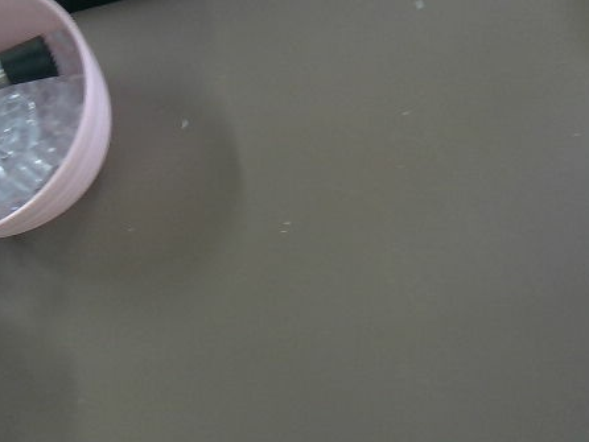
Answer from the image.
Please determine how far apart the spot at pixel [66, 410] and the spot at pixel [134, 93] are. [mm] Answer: 244
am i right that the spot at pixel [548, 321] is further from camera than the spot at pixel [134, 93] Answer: no
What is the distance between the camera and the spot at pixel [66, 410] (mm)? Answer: 434
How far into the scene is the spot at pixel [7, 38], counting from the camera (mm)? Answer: 443
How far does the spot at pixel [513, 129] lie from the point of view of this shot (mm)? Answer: 447
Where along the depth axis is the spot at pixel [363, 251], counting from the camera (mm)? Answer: 447
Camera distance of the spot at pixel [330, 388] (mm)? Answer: 405
